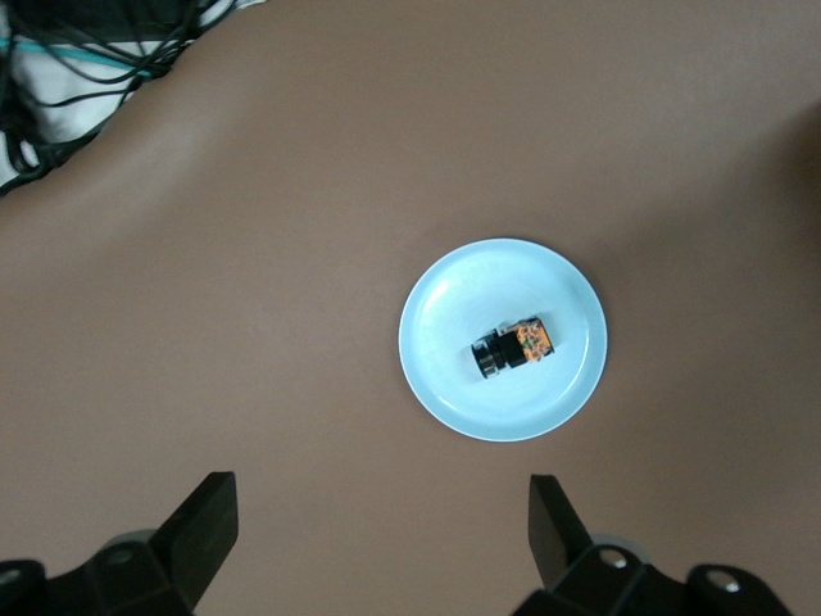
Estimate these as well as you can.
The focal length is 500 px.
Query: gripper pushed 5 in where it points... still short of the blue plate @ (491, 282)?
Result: yes
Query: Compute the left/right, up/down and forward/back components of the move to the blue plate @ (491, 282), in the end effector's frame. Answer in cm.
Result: right by 8.0 cm, then up by 6.4 cm, then forward by 29.7 cm
